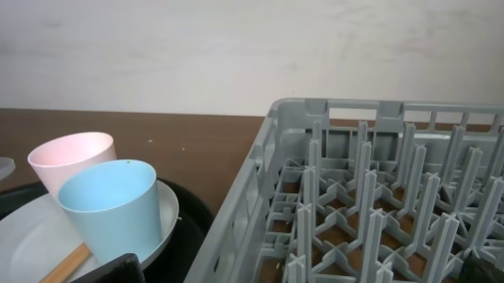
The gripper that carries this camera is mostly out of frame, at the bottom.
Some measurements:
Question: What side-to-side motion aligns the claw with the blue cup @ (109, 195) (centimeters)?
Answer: left: 18.2

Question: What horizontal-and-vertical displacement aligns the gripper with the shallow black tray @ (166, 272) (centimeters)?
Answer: left: 12.4 and down: 15.9

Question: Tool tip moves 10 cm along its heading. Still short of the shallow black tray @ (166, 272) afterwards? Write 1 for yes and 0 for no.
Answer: 1

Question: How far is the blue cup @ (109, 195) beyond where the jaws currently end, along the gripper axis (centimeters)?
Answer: 19.3

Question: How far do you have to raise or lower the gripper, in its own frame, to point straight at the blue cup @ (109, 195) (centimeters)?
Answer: down: 9.5

